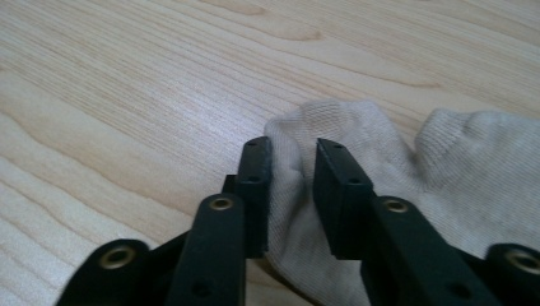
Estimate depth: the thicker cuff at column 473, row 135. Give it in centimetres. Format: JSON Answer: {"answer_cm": 9.1}
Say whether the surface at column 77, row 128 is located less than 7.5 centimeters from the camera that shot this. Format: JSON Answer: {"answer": false}
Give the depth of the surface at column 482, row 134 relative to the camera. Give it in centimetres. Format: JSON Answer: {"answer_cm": 9.5}
